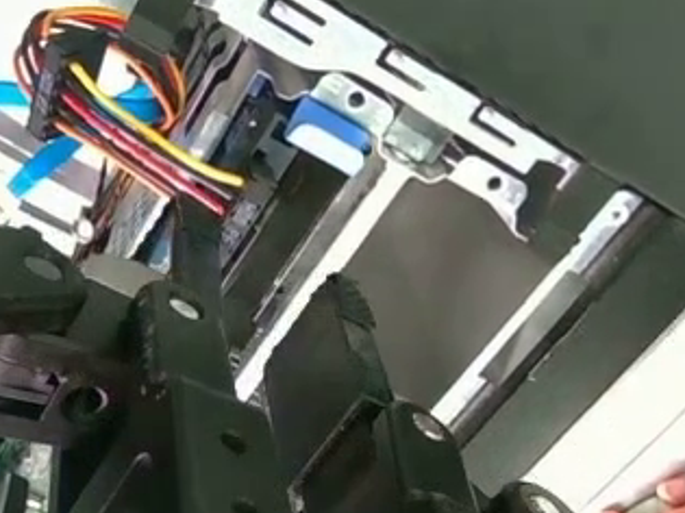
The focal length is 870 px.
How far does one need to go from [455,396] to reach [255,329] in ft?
0.163

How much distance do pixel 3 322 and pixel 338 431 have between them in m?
0.054

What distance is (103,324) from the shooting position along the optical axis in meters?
0.115

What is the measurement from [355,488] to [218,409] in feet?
0.105

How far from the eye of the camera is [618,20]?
168mm

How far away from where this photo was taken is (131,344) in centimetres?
11.4

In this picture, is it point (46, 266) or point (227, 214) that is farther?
point (227, 214)

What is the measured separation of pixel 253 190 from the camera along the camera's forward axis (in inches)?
7.16

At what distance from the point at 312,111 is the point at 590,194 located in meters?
0.059

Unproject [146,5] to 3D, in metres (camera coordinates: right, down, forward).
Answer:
(-0.035, -0.045, 0.156)

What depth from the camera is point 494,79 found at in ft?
0.553

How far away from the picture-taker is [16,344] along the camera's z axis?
104mm

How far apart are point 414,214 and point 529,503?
0.674 feet

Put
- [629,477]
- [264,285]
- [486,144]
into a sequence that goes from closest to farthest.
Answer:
[486,144], [264,285], [629,477]

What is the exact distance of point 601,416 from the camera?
0.440 metres

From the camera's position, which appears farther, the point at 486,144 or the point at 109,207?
the point at 109,207

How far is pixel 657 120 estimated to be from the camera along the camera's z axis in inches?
7.00

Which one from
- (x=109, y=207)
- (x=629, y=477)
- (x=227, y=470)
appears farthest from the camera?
(x=629, y=477)

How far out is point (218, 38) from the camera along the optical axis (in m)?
0.246

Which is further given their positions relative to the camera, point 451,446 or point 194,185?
point 194,185

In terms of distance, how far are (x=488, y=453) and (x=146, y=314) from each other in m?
0.116

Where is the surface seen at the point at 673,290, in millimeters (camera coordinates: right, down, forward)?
(69, 8, 195)

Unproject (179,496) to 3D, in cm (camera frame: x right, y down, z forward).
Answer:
(-1.6, 2.3, 8.0)
